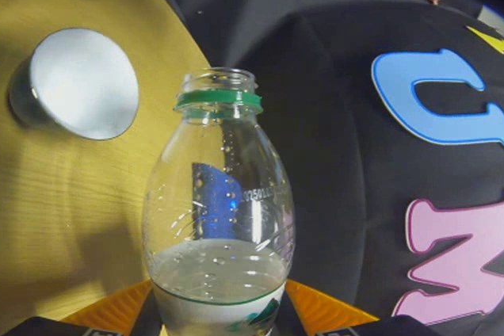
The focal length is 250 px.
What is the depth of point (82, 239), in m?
0.14
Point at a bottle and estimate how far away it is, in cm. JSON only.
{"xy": [219, 206], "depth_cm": 8.7}
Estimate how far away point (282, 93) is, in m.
0.46
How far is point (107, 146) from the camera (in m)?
0.17
